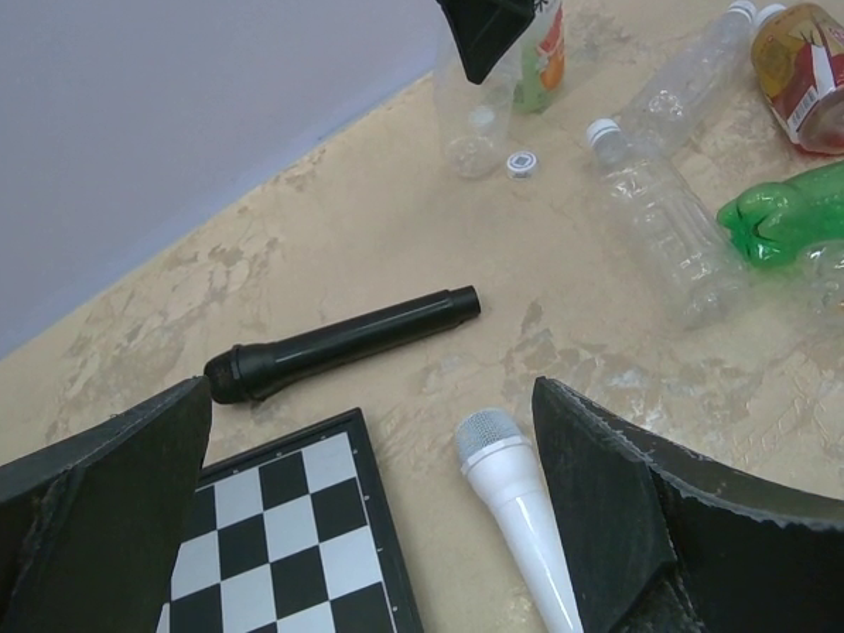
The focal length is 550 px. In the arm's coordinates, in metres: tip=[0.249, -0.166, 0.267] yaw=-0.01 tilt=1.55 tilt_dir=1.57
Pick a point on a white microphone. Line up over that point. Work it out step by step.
White microphone: at (499, 466)
Where the gripper would land: (498, 596)
Gap right in the image ≈ 0.014 m
Gap up in the image ≈ 0.062 m
Image right, in the arm's axes = (cos(yaw), sin(yaw)) = (cos(-0.01), sin(-0.01)) = (1.000, -0.010)
Image up, in the arm's axes = (-sin(yaw), cos(yaw)) = (0.010, 1.000)
Move = gap right · image right + gap up · image up = 0.014 · (1.000, -0.010) + 0.062 · (0.010, 1.000) = (0.015, 0.062) m
Target = tip + move = (0.249, -0.166) + (0.015, 0.062) = (0.264, -0.104) m
Length of the move = √(0.015² + 0.062²) = 0.064 m
Lined up before the move (within 0.02 m)? 0.064 ≥ 0.02, so no
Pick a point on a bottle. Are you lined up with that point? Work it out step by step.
Bottle: at (694, 266)
Where the gripper would land: (498, 596)
Gap right in the image ≈ 0.175 m
Gap up in the image ≈ 0.203 m
Image right, in the arm's axes = (cos(yaw), sin(yaw)) = (cos(-0.01), sin(-0.01)) = (1.000, -0.010)
Image up, in the arm's axes = (-sin(yaw), cos(yaw)) = (0.010, 1.000)
Move = gap right · image right + gap up · image up = 0.175 · (1.000, -0.010) + 0.203 · (0.010, 1.000) = (0.177, 0.201) m
Target = tip + move = (0.249, -0.166) + (0.177, 0.201) = (0.426, 0.035) m
Length of the move = √(0.177² + 0.201²) = 0.268 m
Lined up (within 0.02 m)? 0.268 ≥ 0.02, so no
